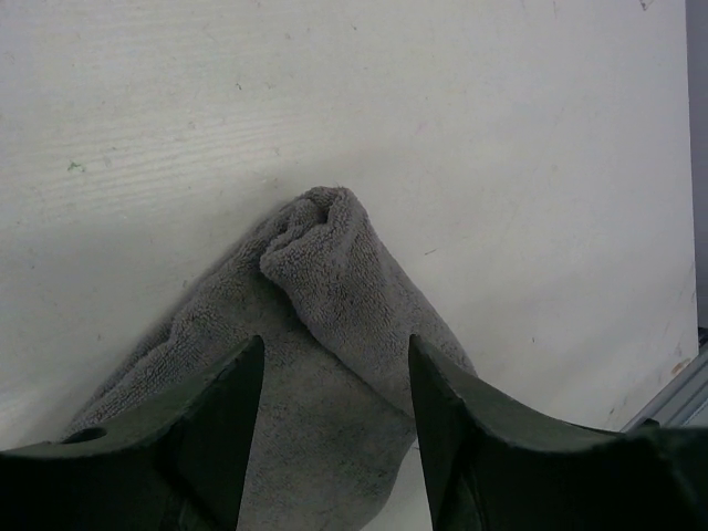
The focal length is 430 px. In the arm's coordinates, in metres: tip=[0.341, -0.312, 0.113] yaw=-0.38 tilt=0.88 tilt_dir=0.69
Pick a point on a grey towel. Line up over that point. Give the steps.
Grey towel: pixel (311, 282)
Going straight down, the gripper lands at: (261, 304)
Offset right in the picture ~ 0.018 m
Offset up in the picture ~ 0.012 m
Picture right, in the arm's axes = (cos(yaw), sin(yaw)) = (cos(-0.38), sin(-0.38)) = (0.929, -0.371)
Picture up, in the arm's axes = (-sin(yaw), cos(yaw)) = (0.371, 0.929)
Move = offset right * picture right + offset up * picture up = 0.018 * (0.929, -0.371) + 0.012 * (0.371, 0.929) = (0.021, 0.004) m
Target = tip + move = (0.341, -0.312) + (0.021, 0.004) = (0.362, -0.308) m
Distance to move = sqrt(0.021**2 + 0.004**2) = 0.021 m
Lined up to begin with (within 0.02 m)? 0.021 >= 0.02, so no
